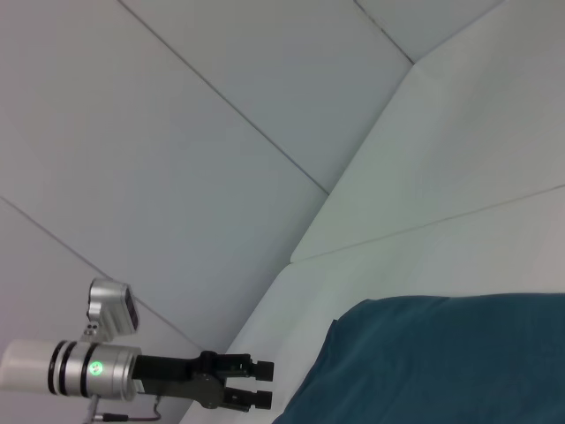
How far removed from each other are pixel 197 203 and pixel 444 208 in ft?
1.651

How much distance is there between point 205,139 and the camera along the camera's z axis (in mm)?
1012

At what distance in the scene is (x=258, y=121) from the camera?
1057mm

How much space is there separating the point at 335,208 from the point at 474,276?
49.2cm

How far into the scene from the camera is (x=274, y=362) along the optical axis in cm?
72.5

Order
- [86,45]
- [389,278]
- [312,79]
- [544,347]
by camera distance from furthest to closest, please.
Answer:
1. [312,79]
2. [86,45]
3. [389,278]
4. [544,347]

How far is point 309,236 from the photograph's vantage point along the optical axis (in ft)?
3.228

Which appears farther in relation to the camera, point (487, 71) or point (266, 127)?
point (266, 127)

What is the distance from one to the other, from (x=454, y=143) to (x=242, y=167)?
0.429 meters

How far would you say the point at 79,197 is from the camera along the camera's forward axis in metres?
0.915

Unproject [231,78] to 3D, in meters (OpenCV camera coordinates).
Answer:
(-0.109, -0.266, 1.047)

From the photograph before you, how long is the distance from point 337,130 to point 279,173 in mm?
167

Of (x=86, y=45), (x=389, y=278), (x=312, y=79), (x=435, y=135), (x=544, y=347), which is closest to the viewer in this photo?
(x=544, y=347)

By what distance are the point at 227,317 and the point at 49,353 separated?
0.442 metres

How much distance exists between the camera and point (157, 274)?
0.950 m

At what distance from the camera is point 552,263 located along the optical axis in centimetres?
42.6

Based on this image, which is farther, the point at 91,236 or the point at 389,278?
the point at 91,236

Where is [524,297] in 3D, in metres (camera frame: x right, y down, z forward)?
(0.186, 0.065, 0.423)

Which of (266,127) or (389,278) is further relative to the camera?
(266,127)

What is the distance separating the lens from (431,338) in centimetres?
46.9

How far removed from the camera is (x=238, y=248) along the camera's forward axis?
1.011 meters

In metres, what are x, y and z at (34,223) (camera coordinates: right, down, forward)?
(-0.415, 0.014, 0.886)

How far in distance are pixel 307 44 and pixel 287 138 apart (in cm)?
21.2
